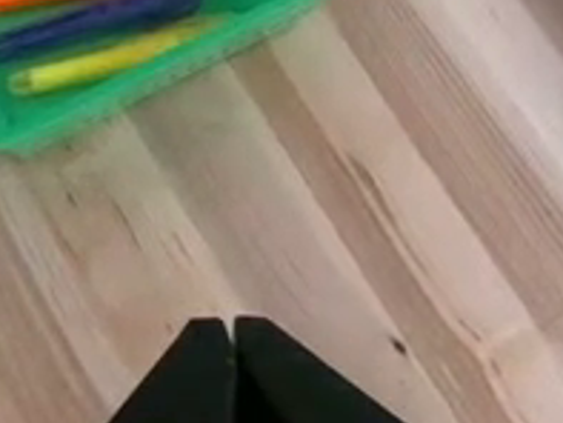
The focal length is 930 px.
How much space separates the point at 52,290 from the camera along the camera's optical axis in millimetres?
315

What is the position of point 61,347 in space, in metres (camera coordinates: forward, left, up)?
(0.310, 0.076, -0.046)

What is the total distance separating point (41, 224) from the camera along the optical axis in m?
0.319

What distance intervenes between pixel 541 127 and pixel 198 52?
147 mm

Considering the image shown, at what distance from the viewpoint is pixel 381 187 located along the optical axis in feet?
1.142

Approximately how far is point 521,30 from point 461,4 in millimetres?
25

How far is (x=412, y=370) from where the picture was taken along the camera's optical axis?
1.092 feet

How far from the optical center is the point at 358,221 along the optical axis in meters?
0.343

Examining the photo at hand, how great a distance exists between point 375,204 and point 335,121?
34 millimetres

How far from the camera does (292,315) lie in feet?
1.080

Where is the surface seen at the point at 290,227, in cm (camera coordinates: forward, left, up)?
(33.7, -0.2, -0.6)

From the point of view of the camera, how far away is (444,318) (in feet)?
1.116

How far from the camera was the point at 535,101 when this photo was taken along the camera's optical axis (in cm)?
37.0

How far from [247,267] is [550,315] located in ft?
0.362

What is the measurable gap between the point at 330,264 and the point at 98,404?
0.095 metres

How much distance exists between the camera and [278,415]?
0.080m

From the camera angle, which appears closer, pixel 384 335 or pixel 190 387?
pixel 190 387

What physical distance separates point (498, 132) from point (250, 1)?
0.106 metres

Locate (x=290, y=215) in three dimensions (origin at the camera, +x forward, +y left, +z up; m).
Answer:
(0.338, -0.002, -0.001)

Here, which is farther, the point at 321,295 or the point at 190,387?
the point at 321,295
